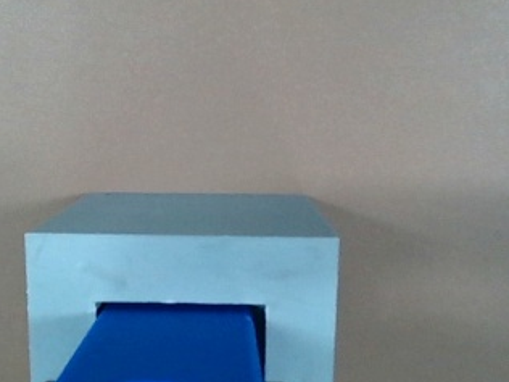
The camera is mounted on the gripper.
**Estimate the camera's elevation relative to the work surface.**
0.247 m.

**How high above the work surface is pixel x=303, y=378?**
0.080 m.

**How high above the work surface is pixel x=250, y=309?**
0.076 m.

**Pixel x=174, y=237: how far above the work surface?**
0.079 m.

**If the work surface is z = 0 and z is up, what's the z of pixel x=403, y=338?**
0.000 m.

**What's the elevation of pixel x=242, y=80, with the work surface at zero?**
0.000 m.

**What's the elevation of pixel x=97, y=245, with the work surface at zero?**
0.079 m.

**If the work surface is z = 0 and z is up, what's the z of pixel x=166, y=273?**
0.079 m.

